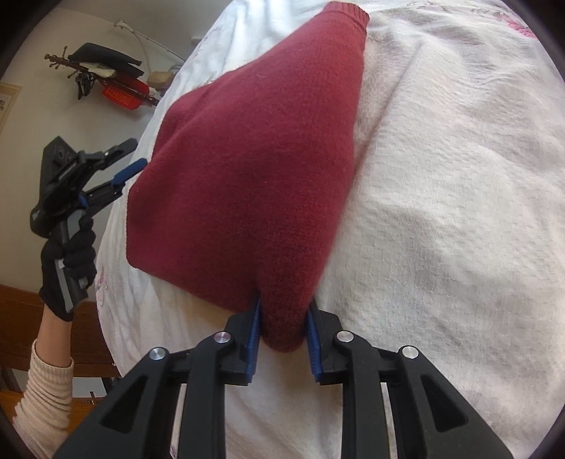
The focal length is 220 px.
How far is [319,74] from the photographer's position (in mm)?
100

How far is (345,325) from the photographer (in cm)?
10.5

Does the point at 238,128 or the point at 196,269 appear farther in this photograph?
the point at 196,269

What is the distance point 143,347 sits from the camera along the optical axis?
0.812 feet

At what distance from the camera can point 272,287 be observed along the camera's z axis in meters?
0.10

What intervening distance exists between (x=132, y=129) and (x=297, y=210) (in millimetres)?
2408

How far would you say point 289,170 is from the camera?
0.10m

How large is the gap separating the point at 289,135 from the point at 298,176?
0.02m

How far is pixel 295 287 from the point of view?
0.320ft

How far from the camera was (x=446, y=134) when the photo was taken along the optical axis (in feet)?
0.30

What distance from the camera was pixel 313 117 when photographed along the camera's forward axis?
0.10m

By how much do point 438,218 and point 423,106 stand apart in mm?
83

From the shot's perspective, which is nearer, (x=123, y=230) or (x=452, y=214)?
(x=452, y=214)

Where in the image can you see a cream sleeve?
[42,403]

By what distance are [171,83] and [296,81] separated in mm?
2335

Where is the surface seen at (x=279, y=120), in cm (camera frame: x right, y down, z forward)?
(-0.2, -6.5, 10.5)

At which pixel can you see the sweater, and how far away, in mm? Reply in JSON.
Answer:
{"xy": [254, 177], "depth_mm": 110}

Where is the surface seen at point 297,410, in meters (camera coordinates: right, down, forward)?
(0.009, 0.110, 0.107)

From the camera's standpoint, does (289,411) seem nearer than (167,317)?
Yes
